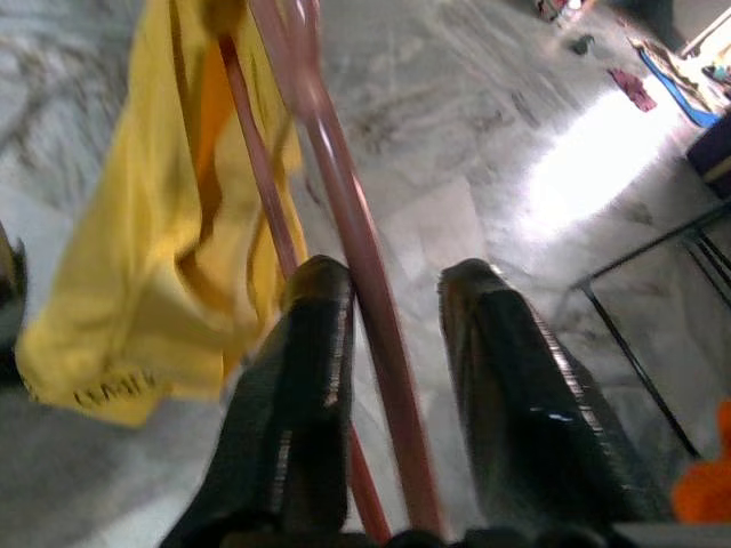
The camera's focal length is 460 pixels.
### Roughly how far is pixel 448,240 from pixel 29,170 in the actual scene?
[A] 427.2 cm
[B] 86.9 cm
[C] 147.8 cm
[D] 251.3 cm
B

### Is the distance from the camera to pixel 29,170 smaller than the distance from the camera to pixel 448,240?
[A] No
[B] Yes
B

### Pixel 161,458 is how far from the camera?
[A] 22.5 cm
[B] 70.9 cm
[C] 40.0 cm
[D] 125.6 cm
B

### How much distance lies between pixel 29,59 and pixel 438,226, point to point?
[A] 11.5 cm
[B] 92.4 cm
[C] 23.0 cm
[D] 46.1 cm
B

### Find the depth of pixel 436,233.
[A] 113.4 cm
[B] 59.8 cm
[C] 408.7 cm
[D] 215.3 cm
A

